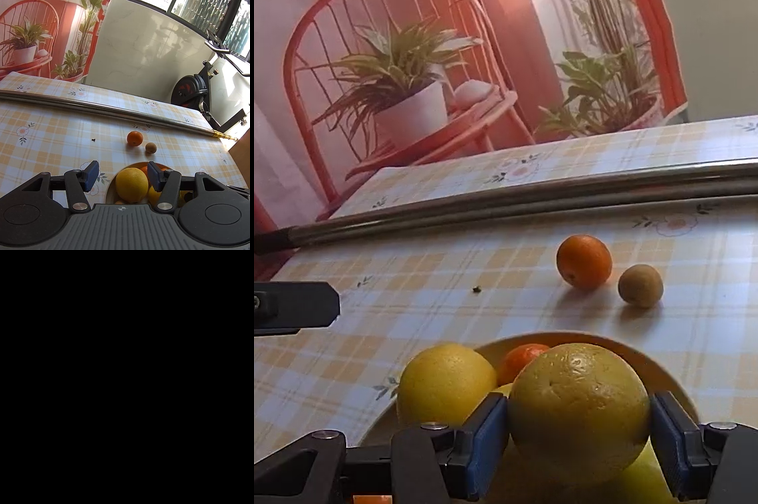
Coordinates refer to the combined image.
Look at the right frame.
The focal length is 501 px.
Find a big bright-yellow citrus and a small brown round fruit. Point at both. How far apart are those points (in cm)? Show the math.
Big bright-yellow citrus: pixel (445, 383), depth ≈ 23.7 cm
Small brown round fruit: pixel (639, 285), depth ≈ 29.9 cm
Difference in the image plane ≈ 11.3 cm
Depth difference = 29.9 - 23.7 = 6.2 cm
Distance = √(difference in the image plane² + depth difference²) = √(11.3² + 6.2²) = 12.9 cm
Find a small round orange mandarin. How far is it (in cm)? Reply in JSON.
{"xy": [584, 262], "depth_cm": 32.2}
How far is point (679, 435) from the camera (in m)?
0.10
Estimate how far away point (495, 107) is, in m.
0.93
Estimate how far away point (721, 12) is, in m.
1.19
